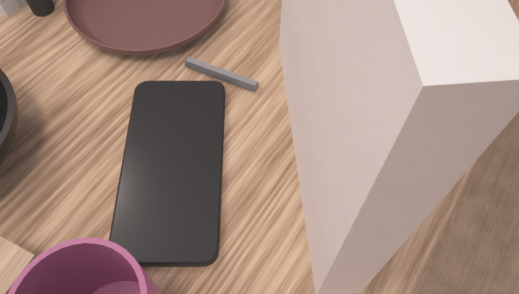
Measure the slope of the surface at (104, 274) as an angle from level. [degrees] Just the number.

90

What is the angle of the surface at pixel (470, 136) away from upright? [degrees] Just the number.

0

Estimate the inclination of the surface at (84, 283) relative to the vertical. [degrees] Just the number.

0

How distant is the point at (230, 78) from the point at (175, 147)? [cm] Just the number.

7.7

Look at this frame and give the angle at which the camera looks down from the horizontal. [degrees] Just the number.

59

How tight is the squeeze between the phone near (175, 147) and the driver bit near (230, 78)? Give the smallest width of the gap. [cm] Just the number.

0.5

